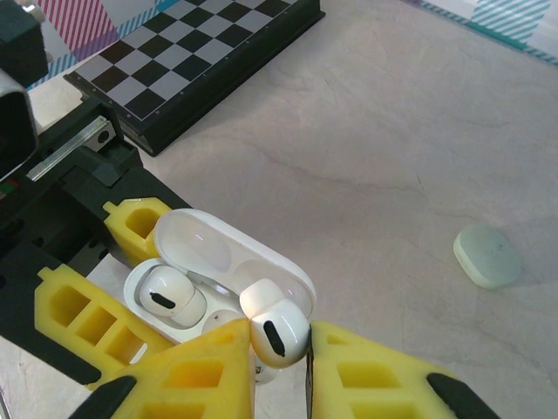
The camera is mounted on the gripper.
<question>Which object has the greater depth, the mint-green case at pixel (487, 255) or the point at (456, 143)?</question>
<answer>From the camera's viewpoint, the farther of the mint-green case at pixel (487, 255) and the point at (456, 143) is the point at (456, 143).</answer>
<question>How far does the point at (280, 107) lie from the point of view of this shot?</question>
<answer>The distance from the camera to the point at (280, 107) comes out to 45.1 centimeters.</answer>
<question>How far into the scene is the point at (314, 72), counting from the camera?</question>
<answer>The point at (314, 72) sits 47.8 centimeters from the camera.</answer>
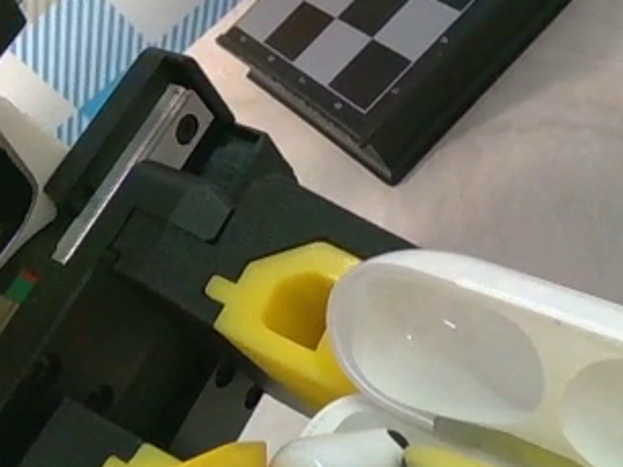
<question>Which object has the greater depth, the point at (493, 160) or the point at (92, 337)?</question>
<answer>From the camera's viewpoint, the farther of the point at (493, 160) and the point at (92, 337) is the point at (493, 160).</answer>
<question>How far does the point at (115, 141) lie from the point of view of this shot?</question>
<answer>The distance from the camera to the point at (115, 141) comes out to 14.9 centimeters.</answer>
<question>How far into the scene is the point at (512, 21), counting from the camera?</question>
<answer>The point at (512, 21) sits 44.7 centimeters from the camera.</answer>
